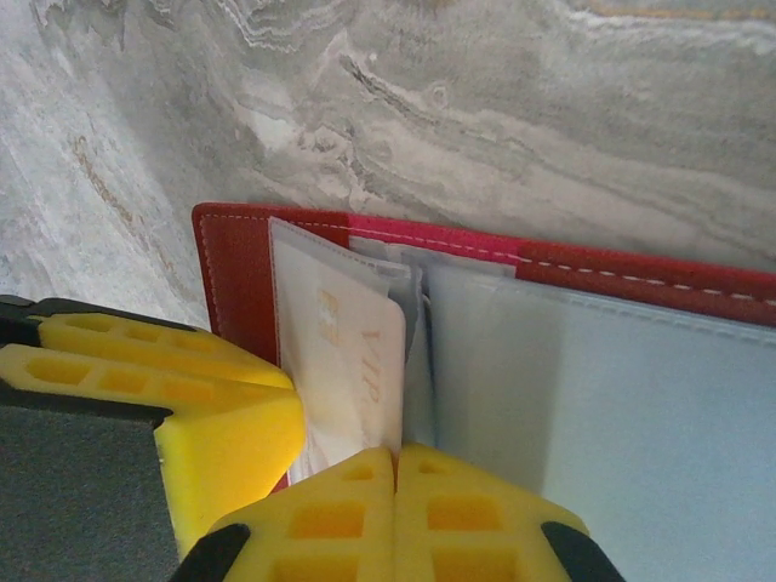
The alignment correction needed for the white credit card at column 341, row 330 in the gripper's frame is 1.1 centimetres left and 2.2 centimetres up.
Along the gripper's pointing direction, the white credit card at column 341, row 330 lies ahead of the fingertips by 1.8 centimetres.
